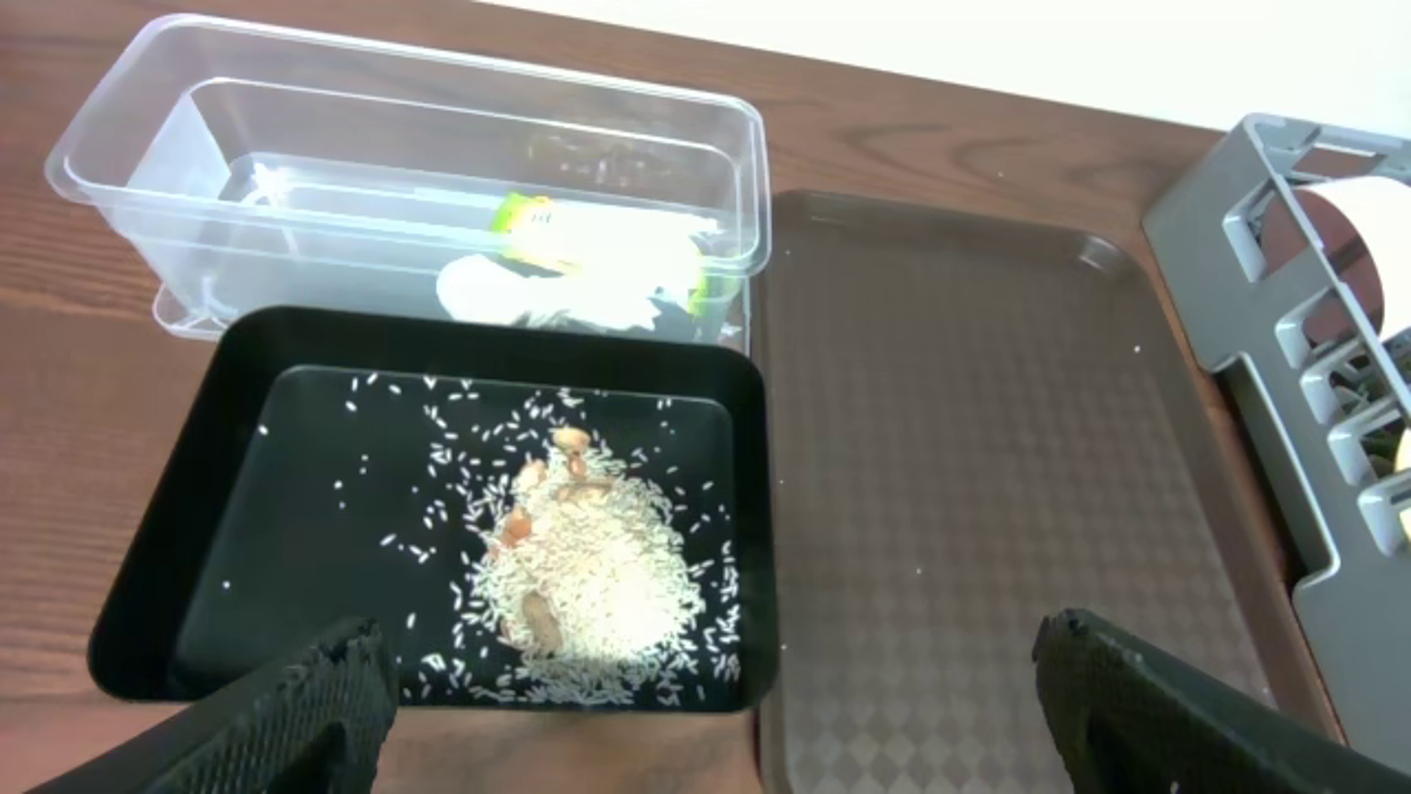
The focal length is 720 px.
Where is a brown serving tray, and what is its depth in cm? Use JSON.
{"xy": [1002, 477], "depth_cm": 42.7}
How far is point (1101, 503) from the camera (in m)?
0.428
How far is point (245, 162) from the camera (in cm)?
42.7
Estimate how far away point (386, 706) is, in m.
0.095
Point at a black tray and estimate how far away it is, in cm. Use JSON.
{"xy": [256, 561], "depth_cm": 33.1}
